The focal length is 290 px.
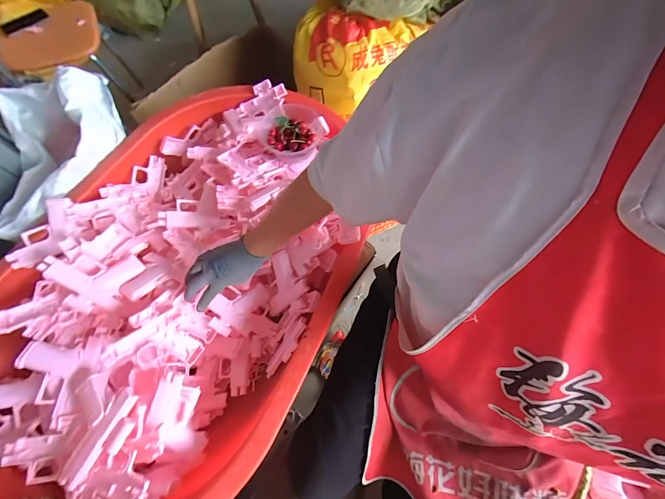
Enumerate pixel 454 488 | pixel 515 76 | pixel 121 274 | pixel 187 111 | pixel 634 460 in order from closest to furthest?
1. pixel 515 76
2. pixel 634 460
3. pixel 454 488
4. pixel 121 274
5. pixel 187 111

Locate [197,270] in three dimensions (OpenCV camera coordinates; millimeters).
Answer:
(-246, 38, 529)

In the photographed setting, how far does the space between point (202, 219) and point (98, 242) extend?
19.9 cm

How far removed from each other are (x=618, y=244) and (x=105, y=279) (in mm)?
707

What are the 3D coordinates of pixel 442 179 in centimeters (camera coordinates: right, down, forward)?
(7.8, -5.0, 20.5)

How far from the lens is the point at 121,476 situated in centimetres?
43.2

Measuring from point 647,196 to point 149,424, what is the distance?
63.6 centimetres

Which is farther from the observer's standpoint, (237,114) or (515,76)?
(237,114)

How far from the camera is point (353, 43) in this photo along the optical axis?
710 millimetres

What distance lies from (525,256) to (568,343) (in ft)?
0.204

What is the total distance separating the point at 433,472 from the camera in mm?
471

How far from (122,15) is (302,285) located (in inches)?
68.22

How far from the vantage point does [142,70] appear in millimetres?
1350

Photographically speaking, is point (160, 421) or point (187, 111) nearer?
point (160, 421)

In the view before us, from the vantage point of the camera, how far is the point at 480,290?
0.211 meters

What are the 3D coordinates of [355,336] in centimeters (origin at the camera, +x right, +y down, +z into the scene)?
(4.5, 17.0, 56.8)

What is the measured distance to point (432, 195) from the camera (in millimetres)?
212

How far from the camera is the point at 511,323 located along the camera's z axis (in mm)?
206

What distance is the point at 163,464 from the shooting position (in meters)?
0.494

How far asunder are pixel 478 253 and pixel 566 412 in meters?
0.134

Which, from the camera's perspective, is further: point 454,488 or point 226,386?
point 226,386

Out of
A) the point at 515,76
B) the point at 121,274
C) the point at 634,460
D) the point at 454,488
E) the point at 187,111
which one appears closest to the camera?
the point at 515,76

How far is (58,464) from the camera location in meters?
0.452
